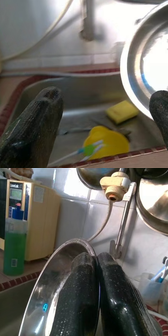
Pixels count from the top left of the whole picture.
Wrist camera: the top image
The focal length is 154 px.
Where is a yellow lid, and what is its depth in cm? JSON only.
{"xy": [106, 143], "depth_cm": 36.6}
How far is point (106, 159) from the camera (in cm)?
21.8
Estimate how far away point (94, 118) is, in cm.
54.0
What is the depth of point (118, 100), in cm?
56.8
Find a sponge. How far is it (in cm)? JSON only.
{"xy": [121, 112], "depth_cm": 53.1}
